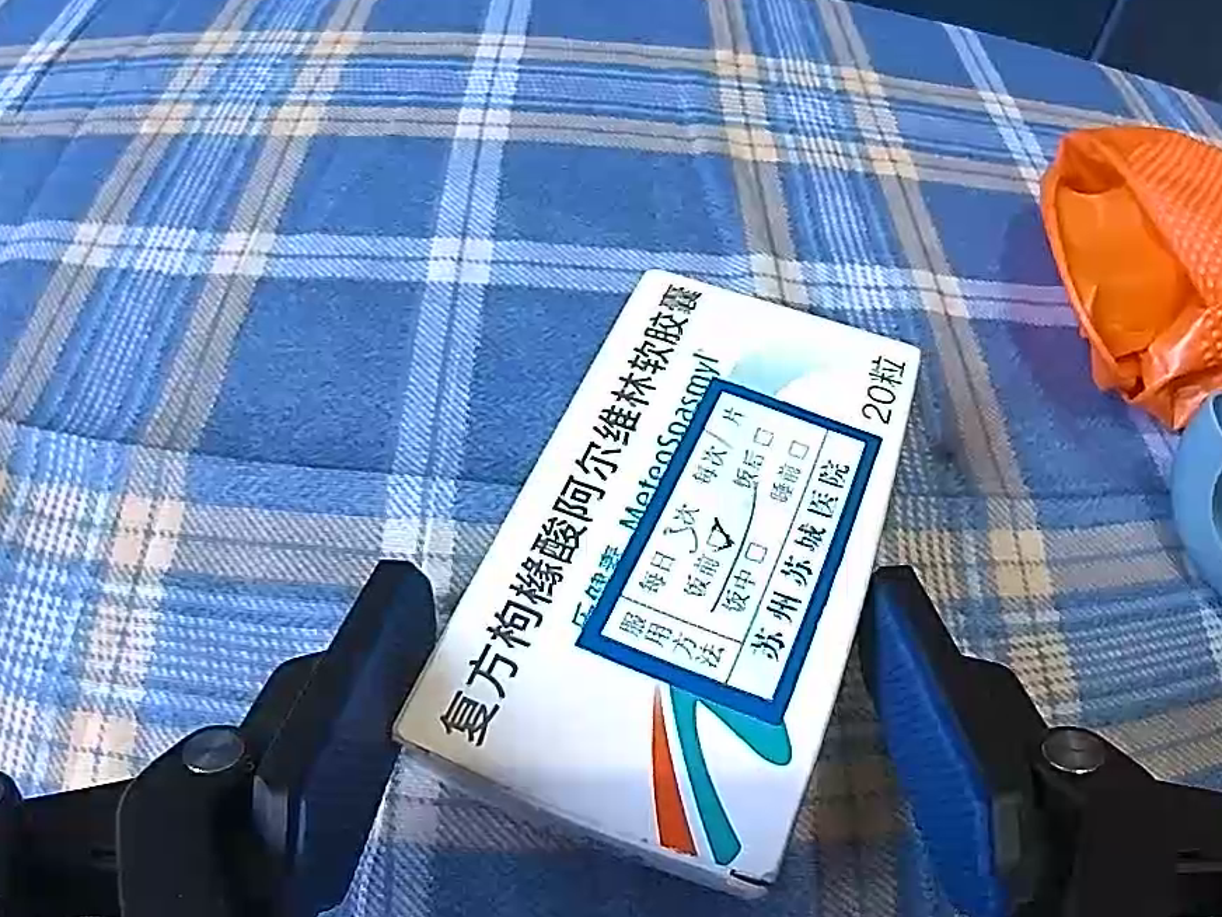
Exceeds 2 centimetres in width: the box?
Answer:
Yes.
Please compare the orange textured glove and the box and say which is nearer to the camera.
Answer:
The box.
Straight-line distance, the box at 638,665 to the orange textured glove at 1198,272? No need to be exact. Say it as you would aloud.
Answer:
Fourteen centimetres.
